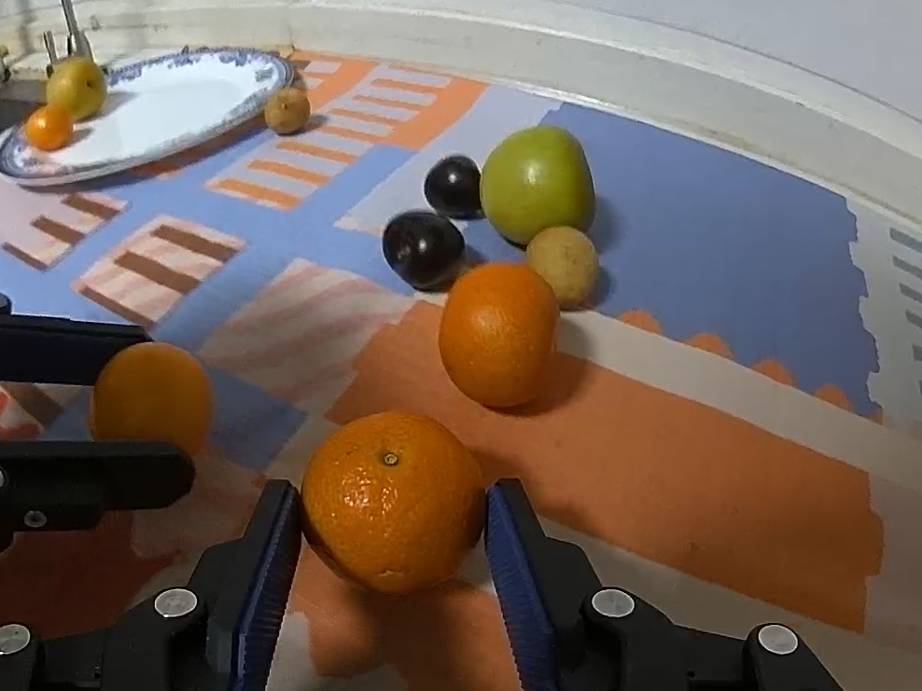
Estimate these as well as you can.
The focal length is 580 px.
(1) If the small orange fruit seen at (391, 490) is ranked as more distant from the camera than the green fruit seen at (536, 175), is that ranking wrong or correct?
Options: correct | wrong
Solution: wrong
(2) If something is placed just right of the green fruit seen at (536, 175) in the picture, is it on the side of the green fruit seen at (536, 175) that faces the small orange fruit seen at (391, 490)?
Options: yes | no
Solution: no
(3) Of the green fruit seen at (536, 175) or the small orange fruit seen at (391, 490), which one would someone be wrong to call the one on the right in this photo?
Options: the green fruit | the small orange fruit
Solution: the small orange fruit
